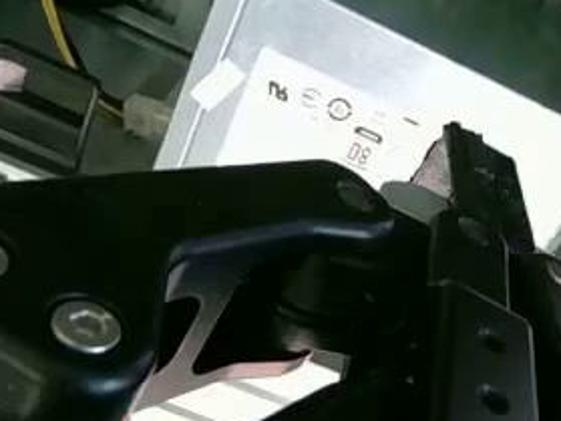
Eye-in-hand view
Prompt: What's the range from the camera to pixel column 59, row 385?
Options: 7.4 cm | 4.3 cm | 13.0 cm | 22.6 cm
Response: 7.4 cm

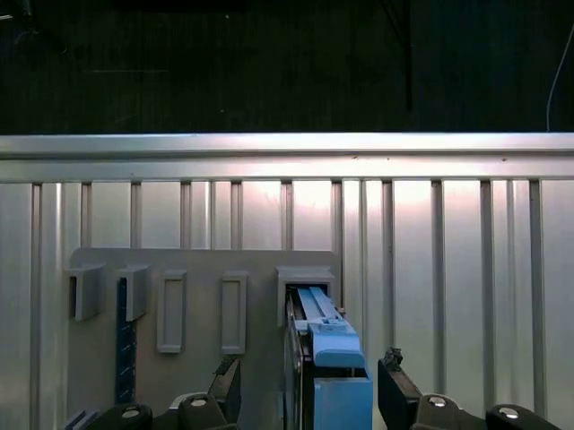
Prompt: What's the range from the camera to pixel column 555, row 98?
Options: 108.9 cm | 54.4 cm
Response: 108.9 cm

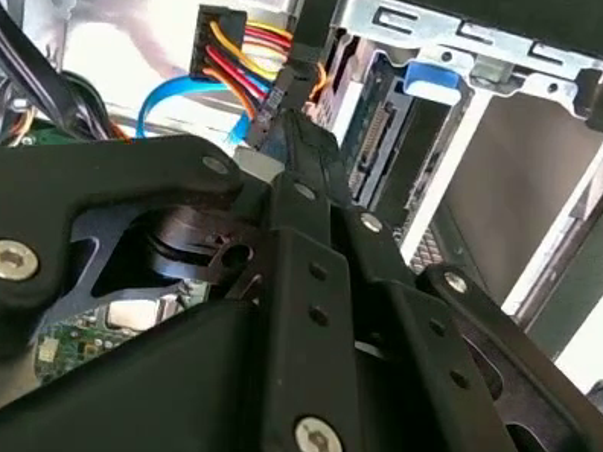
Prompt: What's the range from the camera to pixel column 153, row 387?
Options: 1.8 cm | 7.4 cm | 4.6 cm | 2.9 cm
Response: 7.4 cm

